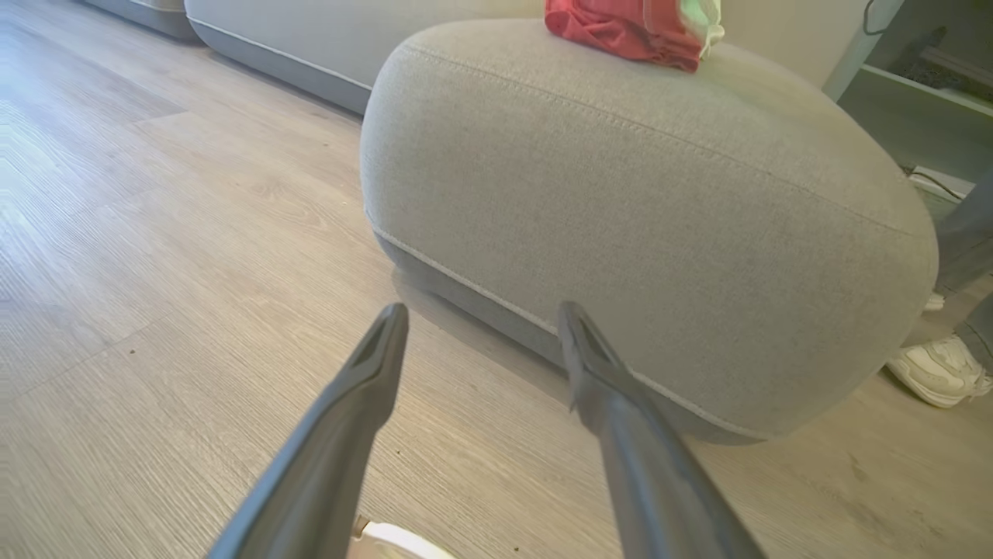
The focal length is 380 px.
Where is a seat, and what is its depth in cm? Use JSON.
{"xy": [659, 234], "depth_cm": 31.8}
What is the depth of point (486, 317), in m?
0.489
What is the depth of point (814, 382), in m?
0.314
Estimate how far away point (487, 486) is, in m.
0.400
